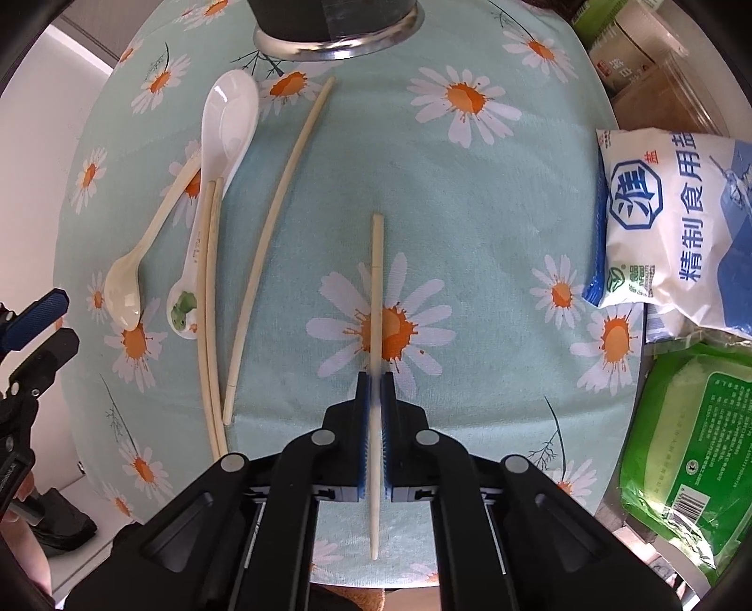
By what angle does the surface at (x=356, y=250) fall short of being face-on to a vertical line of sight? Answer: 0 degrees
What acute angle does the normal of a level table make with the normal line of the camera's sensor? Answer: 3 degrees
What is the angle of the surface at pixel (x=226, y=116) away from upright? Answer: 53 degrees
